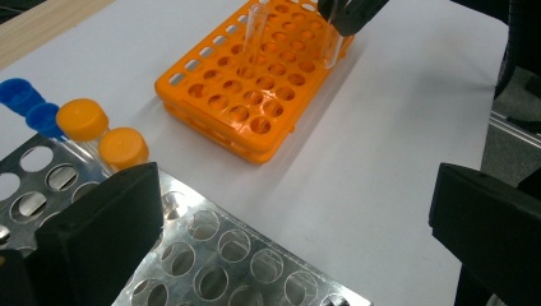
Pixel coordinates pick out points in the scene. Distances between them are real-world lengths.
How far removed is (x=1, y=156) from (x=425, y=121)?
44.0cm

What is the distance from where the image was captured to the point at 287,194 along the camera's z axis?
26.6 cm

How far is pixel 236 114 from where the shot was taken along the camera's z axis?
0.249m

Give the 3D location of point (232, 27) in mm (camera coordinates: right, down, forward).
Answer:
(-42, -140, 306)

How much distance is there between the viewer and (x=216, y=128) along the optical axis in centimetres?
24.3

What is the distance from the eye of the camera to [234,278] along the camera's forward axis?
0.159 metres

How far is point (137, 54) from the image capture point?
330mm

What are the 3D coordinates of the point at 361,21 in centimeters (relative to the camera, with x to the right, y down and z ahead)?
(6.4, -9.3, 19.4)

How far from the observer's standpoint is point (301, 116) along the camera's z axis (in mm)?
312

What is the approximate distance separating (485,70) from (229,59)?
35.6 cm

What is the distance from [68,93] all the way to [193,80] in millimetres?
148

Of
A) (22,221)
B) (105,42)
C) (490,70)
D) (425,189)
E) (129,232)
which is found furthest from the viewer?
(490,70)

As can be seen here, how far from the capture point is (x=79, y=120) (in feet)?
0.446

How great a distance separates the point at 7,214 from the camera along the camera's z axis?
162mm

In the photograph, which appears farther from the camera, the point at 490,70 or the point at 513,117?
the point at 513,117

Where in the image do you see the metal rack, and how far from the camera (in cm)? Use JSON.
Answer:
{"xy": [223, 254], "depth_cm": 16.5}

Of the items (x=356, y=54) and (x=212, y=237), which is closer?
(x=212, y=237)

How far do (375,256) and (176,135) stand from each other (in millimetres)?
223
